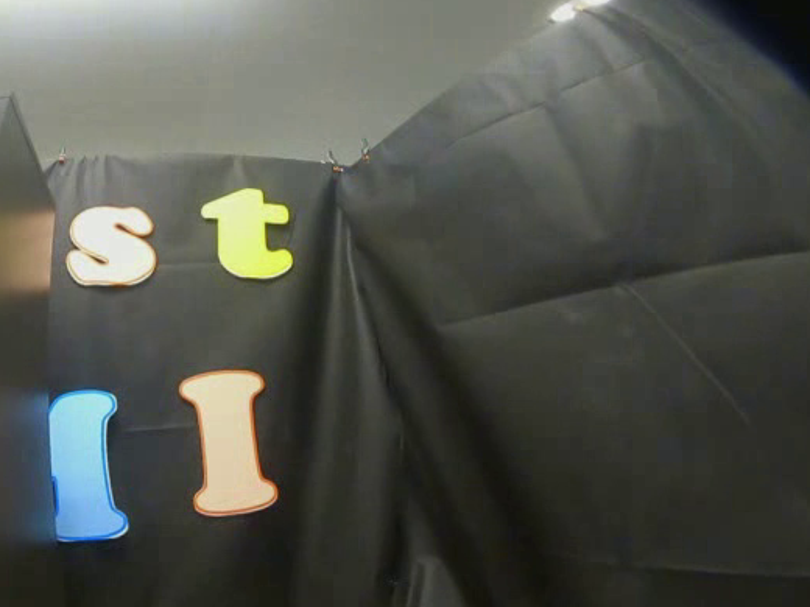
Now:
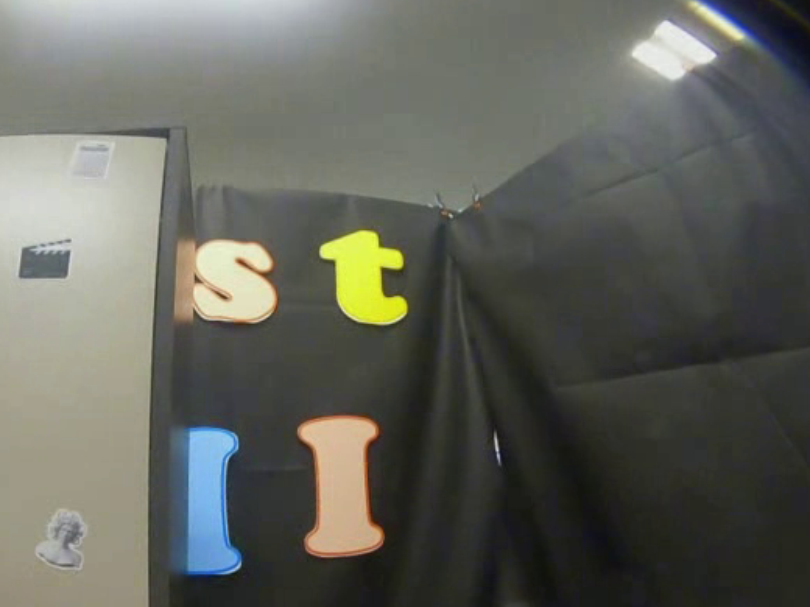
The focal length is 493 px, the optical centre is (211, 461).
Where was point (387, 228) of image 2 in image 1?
[273, 185]
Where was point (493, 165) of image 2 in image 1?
[389, 121]
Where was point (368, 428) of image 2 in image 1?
[253, 382]
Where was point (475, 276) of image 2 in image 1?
[362, 225]
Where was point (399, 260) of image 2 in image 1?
[284, 215]
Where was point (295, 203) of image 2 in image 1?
[178, 166]
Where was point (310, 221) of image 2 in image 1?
[193, 183]
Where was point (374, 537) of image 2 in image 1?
[267, 493]
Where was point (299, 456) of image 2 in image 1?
[182, 414]
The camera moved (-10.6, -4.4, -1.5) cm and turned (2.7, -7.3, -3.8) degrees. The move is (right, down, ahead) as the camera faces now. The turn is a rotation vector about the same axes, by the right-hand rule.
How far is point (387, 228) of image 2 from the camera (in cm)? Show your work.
Same point in image 1: (273, 185)
Lens distortion: too large to triangulate
Depth ≈ 105.7 cm
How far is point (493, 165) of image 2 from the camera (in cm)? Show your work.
Same point in image 1: (389, 121)
Lens distortion: too large to triangulate
Depth ≈ 101.4 cm
